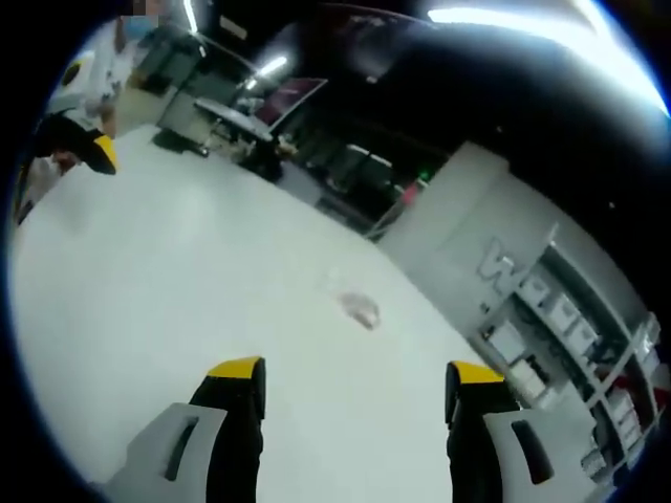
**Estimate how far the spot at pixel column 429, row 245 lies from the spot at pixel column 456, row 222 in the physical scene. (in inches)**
17.2 inches

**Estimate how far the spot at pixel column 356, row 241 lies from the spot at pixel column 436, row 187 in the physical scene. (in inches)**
85.2 inches

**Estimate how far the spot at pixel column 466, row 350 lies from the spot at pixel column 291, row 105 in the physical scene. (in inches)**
40.8 inches

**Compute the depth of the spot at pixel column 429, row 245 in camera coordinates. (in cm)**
251.0 centimeters

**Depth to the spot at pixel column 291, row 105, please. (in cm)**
51.7 centimeters

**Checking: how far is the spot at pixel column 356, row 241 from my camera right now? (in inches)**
37.2 inches

